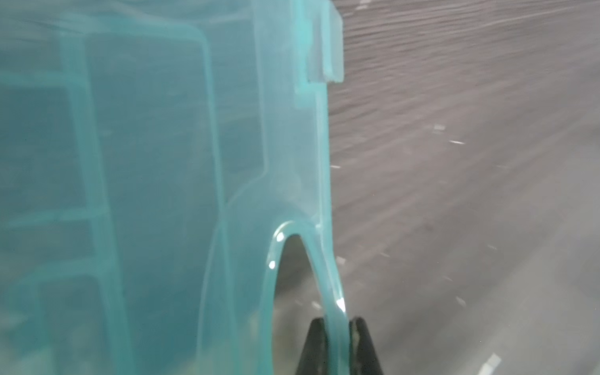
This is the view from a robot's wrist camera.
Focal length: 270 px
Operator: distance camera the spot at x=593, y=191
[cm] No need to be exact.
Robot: 24
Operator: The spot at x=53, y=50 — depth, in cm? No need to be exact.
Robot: 8
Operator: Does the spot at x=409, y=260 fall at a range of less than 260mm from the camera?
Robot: Yes
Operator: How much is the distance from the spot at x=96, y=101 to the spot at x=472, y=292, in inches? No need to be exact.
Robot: 8
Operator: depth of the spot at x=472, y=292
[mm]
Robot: 167
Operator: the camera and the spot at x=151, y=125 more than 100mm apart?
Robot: No
